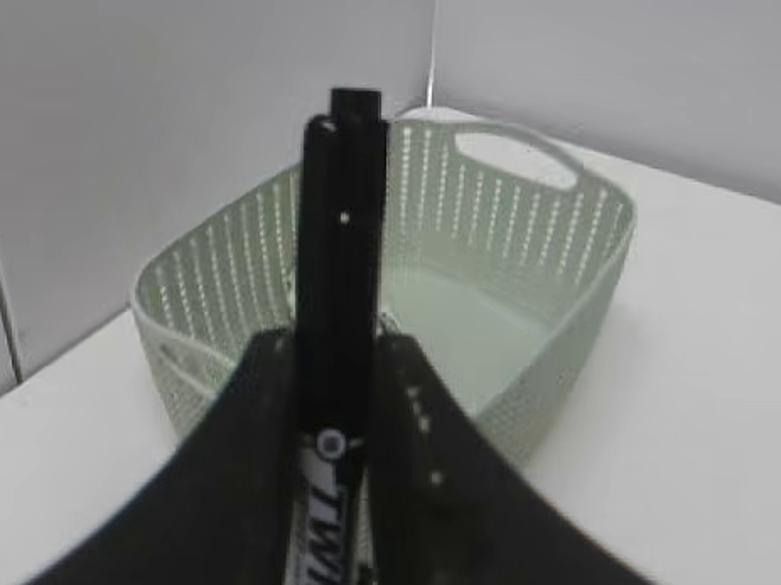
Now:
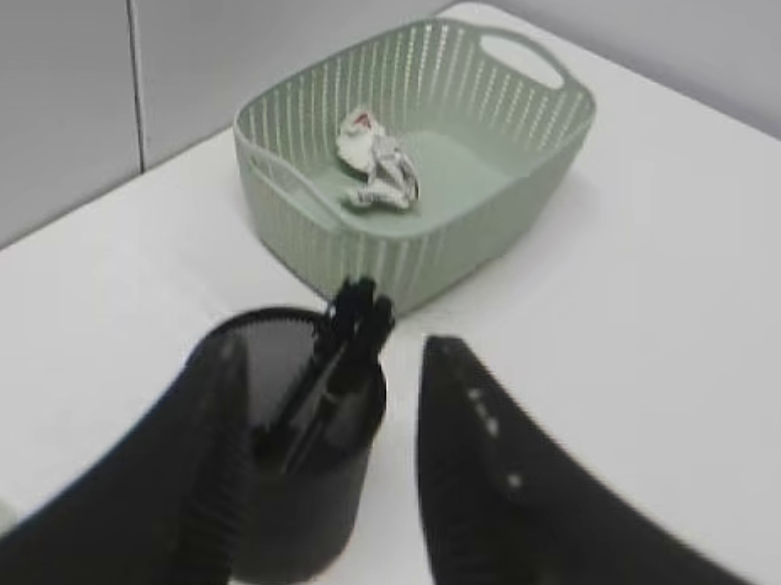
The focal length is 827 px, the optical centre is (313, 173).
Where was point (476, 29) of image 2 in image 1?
[447, 127]
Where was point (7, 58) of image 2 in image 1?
out of view
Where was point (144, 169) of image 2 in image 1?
[21, 377]
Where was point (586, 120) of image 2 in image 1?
[626, 227]
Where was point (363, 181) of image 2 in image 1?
hidden
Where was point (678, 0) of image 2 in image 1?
[676, 70]
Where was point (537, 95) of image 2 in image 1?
[544, 201]
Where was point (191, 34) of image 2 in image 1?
[66, 180]
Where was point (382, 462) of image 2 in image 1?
out of view
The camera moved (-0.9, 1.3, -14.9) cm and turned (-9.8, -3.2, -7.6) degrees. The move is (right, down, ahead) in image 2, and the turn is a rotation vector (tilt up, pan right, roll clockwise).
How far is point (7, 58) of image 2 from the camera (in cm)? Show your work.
In image 1: out of view, so can't triangulate
Estimated depth ~ 43.6 cm
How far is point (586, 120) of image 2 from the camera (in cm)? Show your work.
In image 1: (626, 227)
Lens distortion: small
Corrected for the turn = (626, 227) rotated by (9.8, 3.2, 7.6) degrees = (679, 130)
Disparity in x = 679 - 586 = 93 px
Pixels from centre = 679 - 313 = 366 px
Depth = (focal length * move right - pixels from centre * move ahead) / disparity = (827 * (-0.9) - 366 * (-14.9)) / 93 = (-744.3 - (-5453.4)) / 93 = 4709.1 / 93 = 50.6 cm
